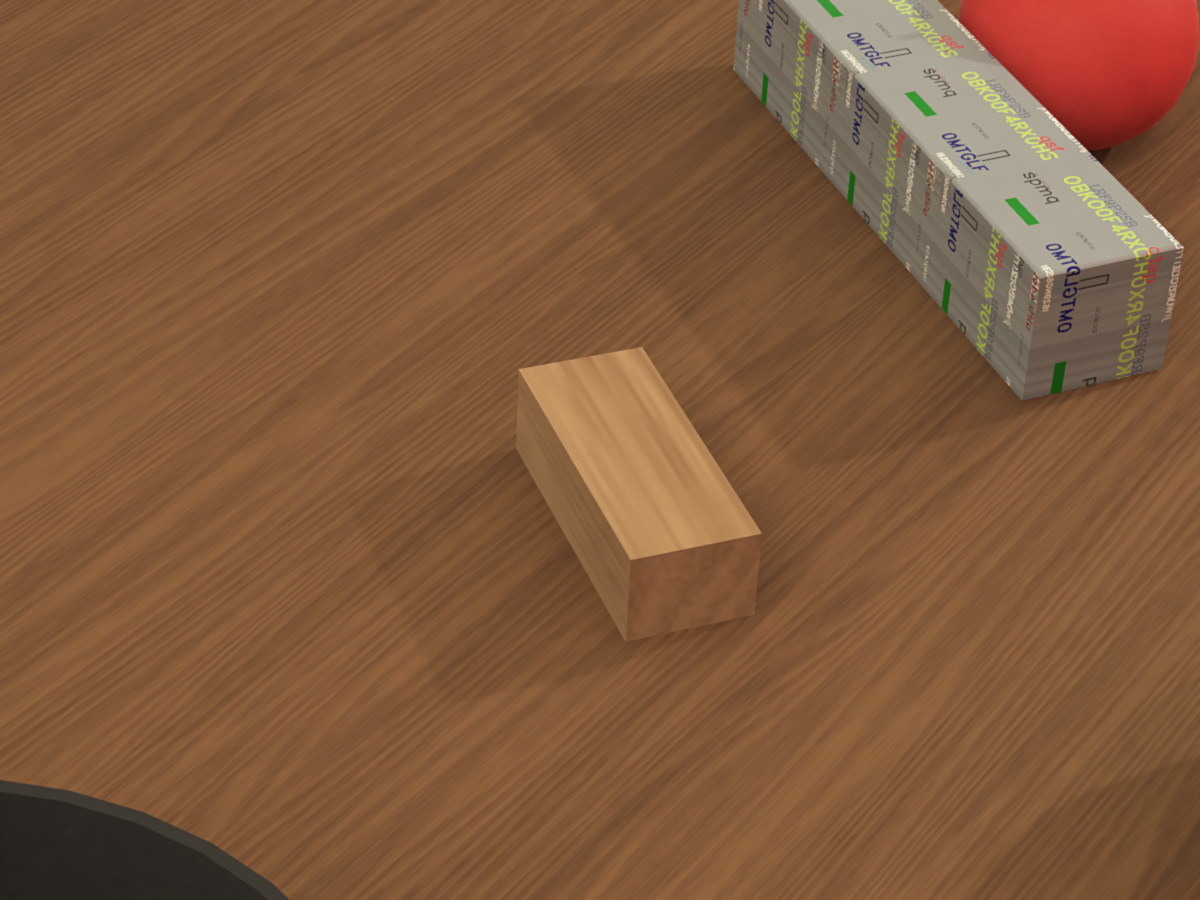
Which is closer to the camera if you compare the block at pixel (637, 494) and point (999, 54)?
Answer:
the block at pixel (637, 494)
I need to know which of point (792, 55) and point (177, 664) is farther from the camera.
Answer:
point (792, 55)
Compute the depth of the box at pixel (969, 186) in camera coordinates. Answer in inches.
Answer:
33.9 inches
